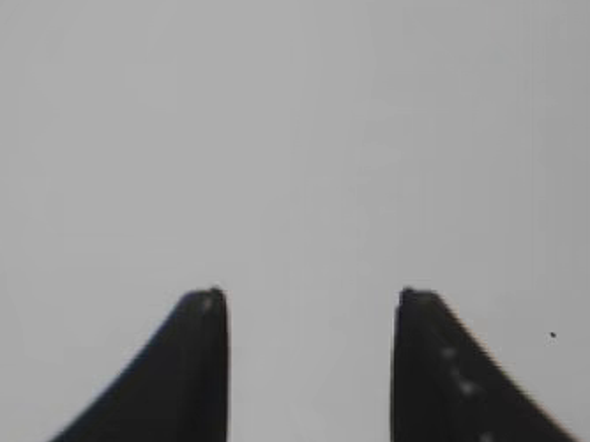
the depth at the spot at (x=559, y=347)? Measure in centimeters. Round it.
37 cm.
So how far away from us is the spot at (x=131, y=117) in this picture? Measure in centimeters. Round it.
46 cm.
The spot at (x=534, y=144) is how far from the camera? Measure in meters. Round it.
0.43 m.
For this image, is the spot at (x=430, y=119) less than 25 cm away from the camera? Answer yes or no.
No.
